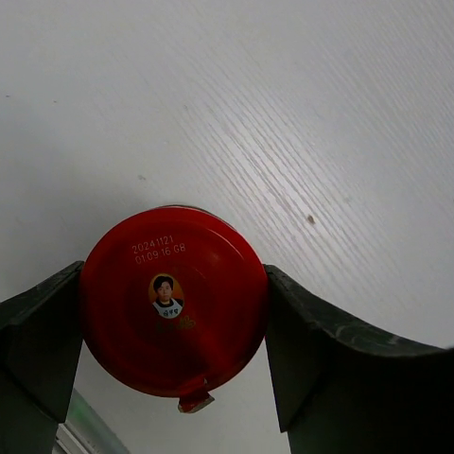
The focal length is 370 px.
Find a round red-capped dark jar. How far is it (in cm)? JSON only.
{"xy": [173, 283], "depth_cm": 12.2}
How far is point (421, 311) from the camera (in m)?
0.26
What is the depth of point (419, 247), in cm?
25.9
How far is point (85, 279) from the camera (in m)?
0.13
